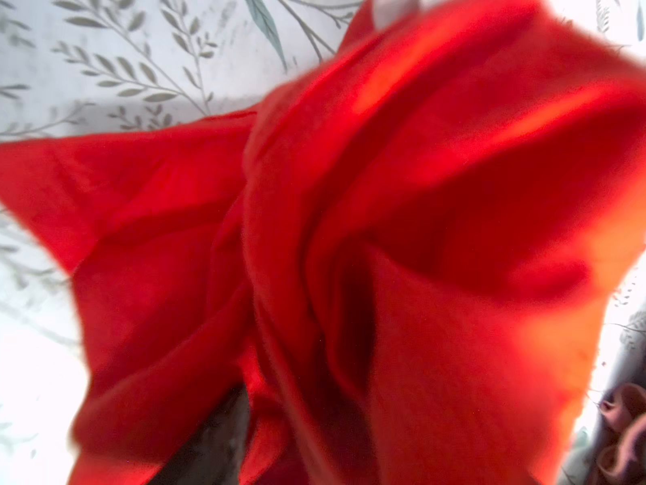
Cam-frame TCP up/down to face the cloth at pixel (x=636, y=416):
down
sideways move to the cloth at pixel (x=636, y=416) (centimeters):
right by 26.4
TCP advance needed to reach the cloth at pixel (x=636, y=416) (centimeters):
8.5
